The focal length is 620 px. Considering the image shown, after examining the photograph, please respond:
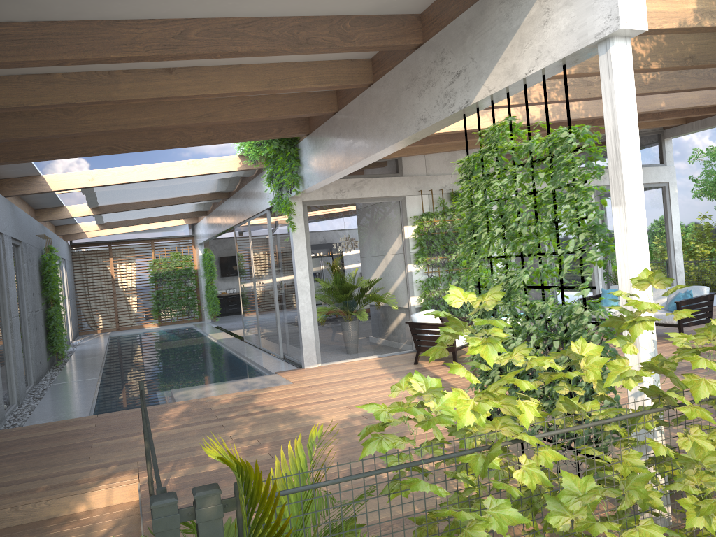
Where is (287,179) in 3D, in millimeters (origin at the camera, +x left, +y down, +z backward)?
(1060, -1331, -9259)

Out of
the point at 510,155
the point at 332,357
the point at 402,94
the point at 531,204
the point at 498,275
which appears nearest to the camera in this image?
the point at 531,204

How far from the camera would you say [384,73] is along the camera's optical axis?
240 inches

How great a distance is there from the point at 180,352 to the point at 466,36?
36.8ft

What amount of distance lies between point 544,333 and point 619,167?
130 centimetres

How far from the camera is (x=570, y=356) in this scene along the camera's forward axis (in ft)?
9.24

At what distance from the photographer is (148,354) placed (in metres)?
14.2

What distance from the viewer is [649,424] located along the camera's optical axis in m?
2.73

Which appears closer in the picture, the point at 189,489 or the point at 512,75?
the point at 512,75

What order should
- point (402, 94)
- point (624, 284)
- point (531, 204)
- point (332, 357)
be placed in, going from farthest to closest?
point (332, 357) > point (402, 94) > point (531, 204) > point (624, 284)

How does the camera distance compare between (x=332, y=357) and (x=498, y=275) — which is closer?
(x=498, y=275)

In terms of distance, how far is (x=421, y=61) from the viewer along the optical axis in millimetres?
5311

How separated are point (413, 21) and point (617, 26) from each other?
2.35 m

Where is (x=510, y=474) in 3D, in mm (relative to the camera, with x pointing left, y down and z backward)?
(-784, 1057, -3184)

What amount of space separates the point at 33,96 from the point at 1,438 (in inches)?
155

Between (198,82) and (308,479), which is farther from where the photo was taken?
(198,82)

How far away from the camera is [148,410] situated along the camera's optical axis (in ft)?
25.2

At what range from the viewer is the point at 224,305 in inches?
938

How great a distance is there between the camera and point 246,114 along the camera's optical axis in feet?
23.0

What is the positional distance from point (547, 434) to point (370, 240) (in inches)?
311

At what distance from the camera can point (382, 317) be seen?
1034 centimetres

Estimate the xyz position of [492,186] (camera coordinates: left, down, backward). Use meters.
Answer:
(-0.97, -0.59, -4.46)

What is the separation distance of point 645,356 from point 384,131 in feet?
11.7
